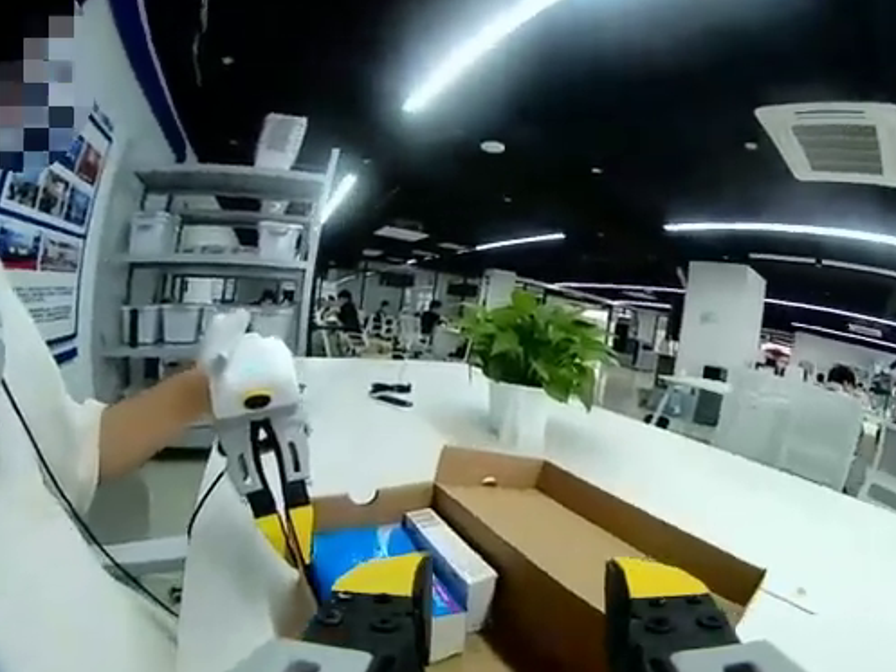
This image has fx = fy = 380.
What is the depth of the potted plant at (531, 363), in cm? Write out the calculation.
Actual size ≈ 26.9 cm
Endpoints: (488, 379), (604, 339)
Apparent size = sqrt((604 - 488)^2 + (379 - 339)^2) = 123 px
Distance from the camera = focal length * actual size / apparent size = 380 * 26.9 / 123 = 83.1 cm
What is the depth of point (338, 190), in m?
3.585
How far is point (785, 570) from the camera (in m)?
0.381
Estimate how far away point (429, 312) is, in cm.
532.5
